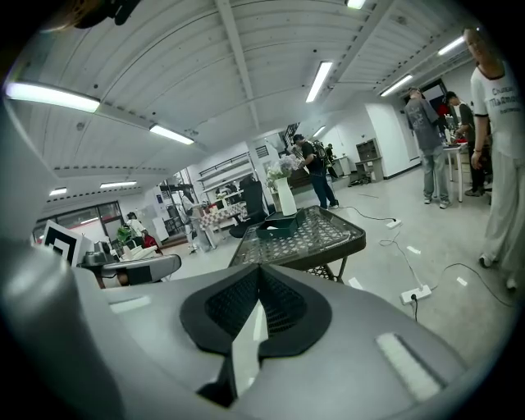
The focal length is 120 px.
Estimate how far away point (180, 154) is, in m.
3.499
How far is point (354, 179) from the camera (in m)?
3.728
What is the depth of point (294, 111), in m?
3.273
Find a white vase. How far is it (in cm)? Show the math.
Pixel: (287, 200)
Opposite edges: (280, 178), (290, 214)
Apparent size = √((290 − 280)² + (214 − 178)²) = 37 px
Real size ≈ 23.1 cm
Depth = focal length × real size ÷ apparent size = 120 × 23.1 ÷ 37 = 74.9 cm
